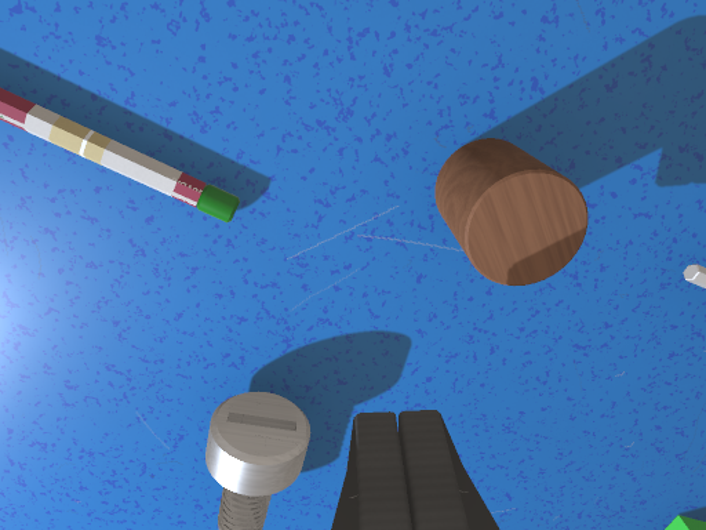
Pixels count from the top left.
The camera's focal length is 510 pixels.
- Identify whichever of the pencil located at 116,156 and the spot at pixel 594,267 lies farther from the camera.
A) the pencil located at 116,156
B) the spot at pixel 594,267
- B) the spot at pixel 594,267
- Identify whichever of the bolt located at 254,454 and the cylinder located at 510,211 lies farther from the camera.
A) the cylinder
B) the bolt
- B) the bolt
- Identify whichever of the spot at pixel 435,418 and the spot at pixel 619,2 lies farther from the camera.
A) the spot at pixel 435,418
B) the spot at pixel 619,2
- B) the spot at pixel 619,2
- Identify whichever of the spot at pixel 153,456 and the spot at pixel 673,11 lies farther from the camera.
A) the spot at pixel 673,11
B) the spot at pixel 153,456
- B) the spot at pixel 153,456
- From the pencil located at 116,156, how far is the cylinder located at 510,211?
A) 0.12m
B) 0.21m
- A) 0.12m
- the camera and the spot at pixel 432,287 less than 0.5m apart?
A) No
B) Yes
- B) Yes
- Is it more than 0.3m from the camera to the spot at pixel 604,294?
A) Yes
B) No
- B) No
- Let me check the distance from the bolt located at 254,454 to the spot at pixel 153,456.
A) 0.07m
B) 0.02m
C) 0.03m
D) 0.05m
- A) 0.07m
